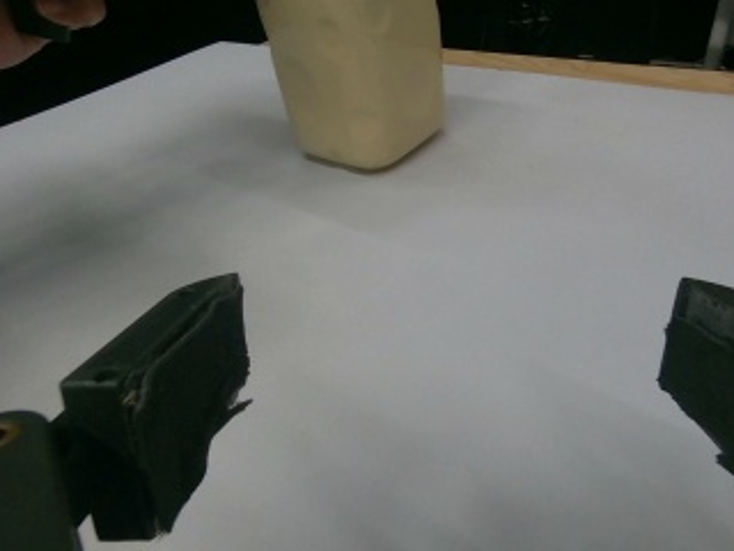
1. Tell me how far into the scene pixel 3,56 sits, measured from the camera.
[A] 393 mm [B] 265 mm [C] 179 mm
B
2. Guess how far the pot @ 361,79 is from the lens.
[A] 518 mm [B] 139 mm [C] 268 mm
C
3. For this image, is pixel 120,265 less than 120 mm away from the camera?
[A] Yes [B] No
B
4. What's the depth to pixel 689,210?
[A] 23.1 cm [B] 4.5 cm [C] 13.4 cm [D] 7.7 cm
A
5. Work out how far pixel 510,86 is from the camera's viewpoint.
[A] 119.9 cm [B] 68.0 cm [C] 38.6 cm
C
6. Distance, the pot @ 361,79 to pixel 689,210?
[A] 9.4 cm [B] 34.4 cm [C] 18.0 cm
C
